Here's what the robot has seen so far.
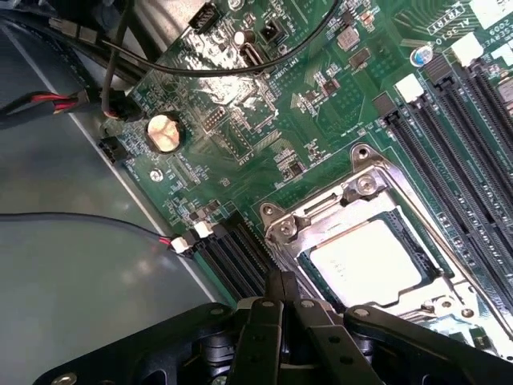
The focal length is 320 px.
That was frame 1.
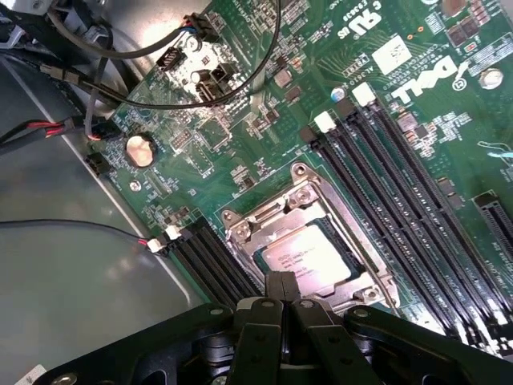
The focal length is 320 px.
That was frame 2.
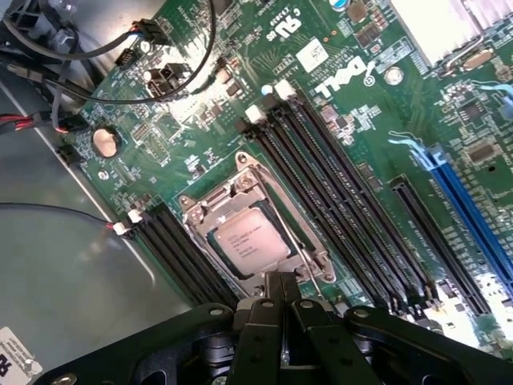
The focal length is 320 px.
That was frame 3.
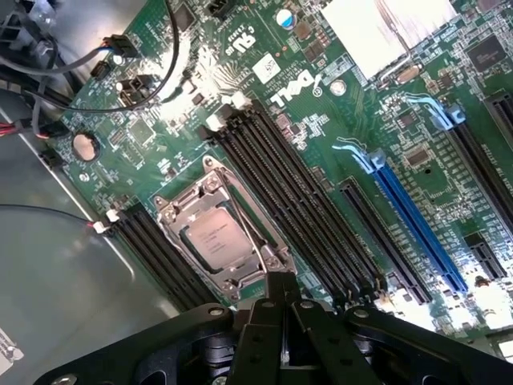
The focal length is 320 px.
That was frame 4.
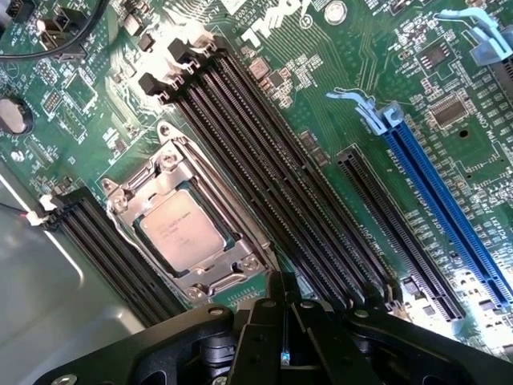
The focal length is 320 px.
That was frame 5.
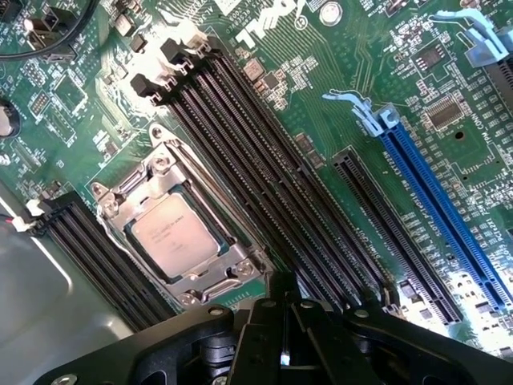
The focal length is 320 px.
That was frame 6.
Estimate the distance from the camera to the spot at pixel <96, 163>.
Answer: ~17.6 cm
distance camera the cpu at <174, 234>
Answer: ~16.7 cm
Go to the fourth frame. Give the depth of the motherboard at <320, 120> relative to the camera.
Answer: ~18.0 cm
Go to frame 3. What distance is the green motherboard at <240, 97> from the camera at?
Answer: ~18.3 cm
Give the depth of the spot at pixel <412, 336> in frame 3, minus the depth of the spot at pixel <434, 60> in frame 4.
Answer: -6.3 cm
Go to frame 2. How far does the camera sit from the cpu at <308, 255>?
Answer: ~18.3 cm
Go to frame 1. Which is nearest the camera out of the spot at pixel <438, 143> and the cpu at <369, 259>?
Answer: the spot at pixel <438, 143>
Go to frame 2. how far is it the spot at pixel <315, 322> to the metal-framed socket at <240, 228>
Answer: ~10.2 cm
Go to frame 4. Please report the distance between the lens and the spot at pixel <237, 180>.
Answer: ~21.0 cm
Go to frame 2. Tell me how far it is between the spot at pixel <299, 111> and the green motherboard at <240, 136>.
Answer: ~3.7 cm
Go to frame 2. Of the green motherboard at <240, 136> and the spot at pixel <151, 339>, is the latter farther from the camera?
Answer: no
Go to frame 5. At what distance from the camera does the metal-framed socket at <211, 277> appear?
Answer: ~17.9 cm
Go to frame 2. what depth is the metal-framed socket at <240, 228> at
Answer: ~19.4 cm
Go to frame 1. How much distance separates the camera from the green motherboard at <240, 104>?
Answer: ~15.6 cm
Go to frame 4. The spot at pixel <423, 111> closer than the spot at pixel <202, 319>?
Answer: no
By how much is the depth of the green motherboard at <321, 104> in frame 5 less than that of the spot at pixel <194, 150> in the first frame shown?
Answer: 4.1 cm
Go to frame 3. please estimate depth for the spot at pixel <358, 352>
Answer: ~7.9 cm
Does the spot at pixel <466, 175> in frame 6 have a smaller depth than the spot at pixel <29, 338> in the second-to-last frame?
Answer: yes
